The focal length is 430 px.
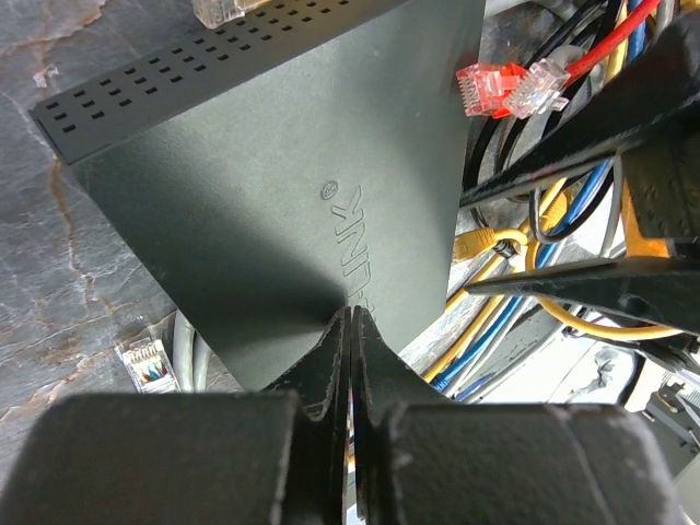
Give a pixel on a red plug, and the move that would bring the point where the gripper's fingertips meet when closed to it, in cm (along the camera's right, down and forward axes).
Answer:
(481, 90), offset (3.7, -6.8, -2.9)

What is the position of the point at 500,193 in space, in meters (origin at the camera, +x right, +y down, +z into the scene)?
(0.061, -0.030, 0.182)

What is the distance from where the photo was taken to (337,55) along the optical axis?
88 millimetres

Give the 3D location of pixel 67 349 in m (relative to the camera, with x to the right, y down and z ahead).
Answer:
(-0.084, 0.025, 0.124)

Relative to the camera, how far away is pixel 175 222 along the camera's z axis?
0.09 meters

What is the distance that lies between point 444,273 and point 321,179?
0.331 feet

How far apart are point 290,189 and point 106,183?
0.04 meters

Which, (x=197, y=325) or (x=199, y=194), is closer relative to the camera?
(x=199, y=194)

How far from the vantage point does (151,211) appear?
80 millimetres

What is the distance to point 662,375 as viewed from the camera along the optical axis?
80.0 cm

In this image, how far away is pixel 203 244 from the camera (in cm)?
9.4

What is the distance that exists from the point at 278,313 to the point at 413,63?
0.08m

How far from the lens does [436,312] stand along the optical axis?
211mm

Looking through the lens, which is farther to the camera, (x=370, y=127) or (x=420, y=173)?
(x=420, y=173)

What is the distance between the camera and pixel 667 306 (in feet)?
0.44

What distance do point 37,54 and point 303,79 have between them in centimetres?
5.3

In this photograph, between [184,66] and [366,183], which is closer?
[184,66]

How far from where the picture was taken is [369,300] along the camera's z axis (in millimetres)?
157
